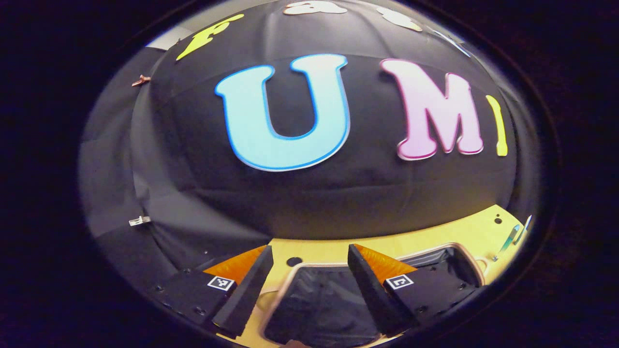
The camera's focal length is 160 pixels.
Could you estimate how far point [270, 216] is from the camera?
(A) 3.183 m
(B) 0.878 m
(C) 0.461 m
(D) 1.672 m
C
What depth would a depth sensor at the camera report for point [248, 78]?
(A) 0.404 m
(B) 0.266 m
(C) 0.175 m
B
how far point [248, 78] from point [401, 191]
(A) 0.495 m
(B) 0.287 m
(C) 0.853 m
A
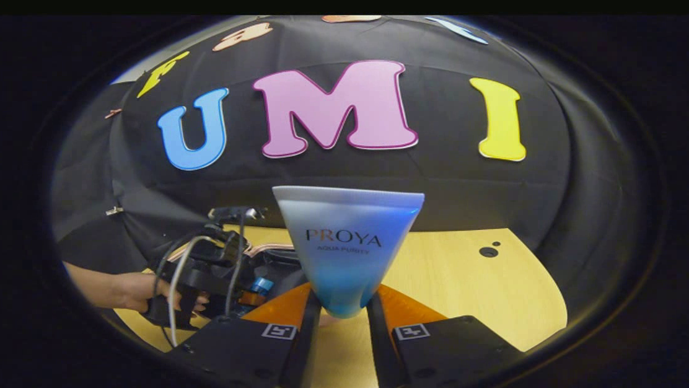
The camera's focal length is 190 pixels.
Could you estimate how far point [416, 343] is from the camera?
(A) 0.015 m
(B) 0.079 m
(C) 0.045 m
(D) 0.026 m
C
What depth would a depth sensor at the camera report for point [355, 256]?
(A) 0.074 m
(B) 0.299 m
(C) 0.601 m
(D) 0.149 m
A
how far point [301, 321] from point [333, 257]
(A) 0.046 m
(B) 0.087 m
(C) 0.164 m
A
